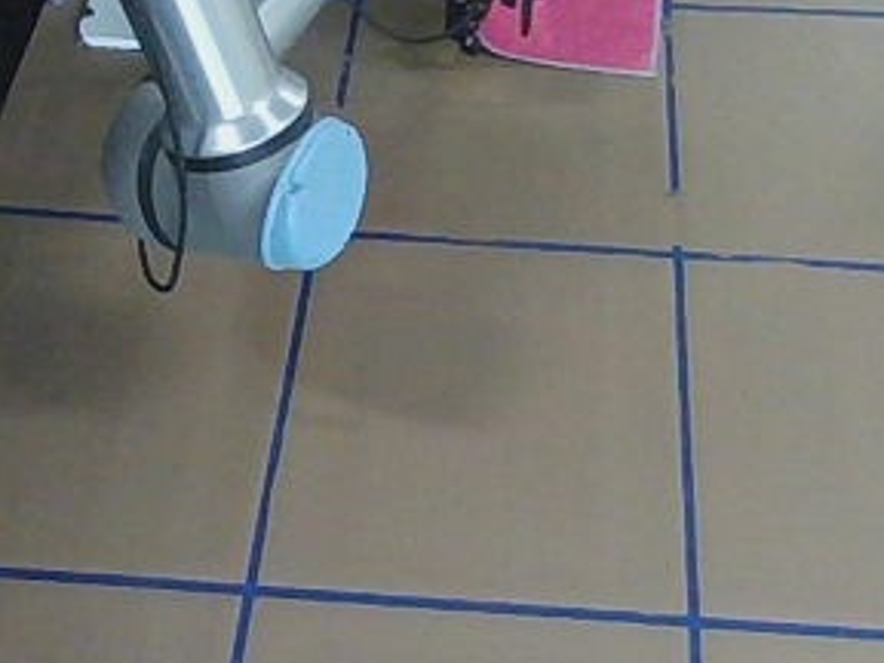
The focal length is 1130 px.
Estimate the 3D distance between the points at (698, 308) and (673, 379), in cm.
9.3
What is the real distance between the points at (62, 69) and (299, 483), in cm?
64.6
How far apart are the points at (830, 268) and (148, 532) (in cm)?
75.5
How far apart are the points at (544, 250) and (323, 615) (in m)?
0.453
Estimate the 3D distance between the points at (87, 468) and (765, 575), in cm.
64.9
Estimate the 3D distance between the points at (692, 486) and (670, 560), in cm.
7.8
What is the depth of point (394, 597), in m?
1.016
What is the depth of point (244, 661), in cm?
98.4
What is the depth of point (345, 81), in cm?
138.6
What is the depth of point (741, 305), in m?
1.196
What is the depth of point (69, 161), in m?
1.309
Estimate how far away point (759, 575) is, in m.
1.031
